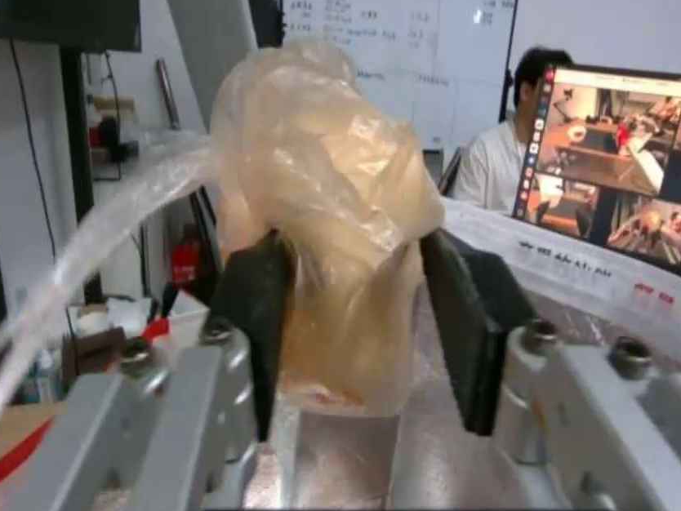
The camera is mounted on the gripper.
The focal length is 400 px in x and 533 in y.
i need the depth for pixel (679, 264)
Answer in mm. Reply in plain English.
The camera sees pixel (679, 264) at a depth of 1030 mm.

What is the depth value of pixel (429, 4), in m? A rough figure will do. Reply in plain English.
Pixel (429, 4) lies at roughly 2.66 m from the camera.

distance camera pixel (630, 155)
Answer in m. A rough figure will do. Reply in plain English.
Looking through the camera, pixel (630, 155) is about 1.07 m away.

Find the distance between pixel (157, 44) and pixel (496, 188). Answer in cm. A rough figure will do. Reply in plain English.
The real-world distance between pixel (157, 44) and pixel (496, 188) is approximately 199 cm.

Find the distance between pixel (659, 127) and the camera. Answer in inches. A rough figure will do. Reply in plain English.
Pixel (659, 127) is at a depth of 41 in.

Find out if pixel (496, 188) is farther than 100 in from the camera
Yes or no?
No.

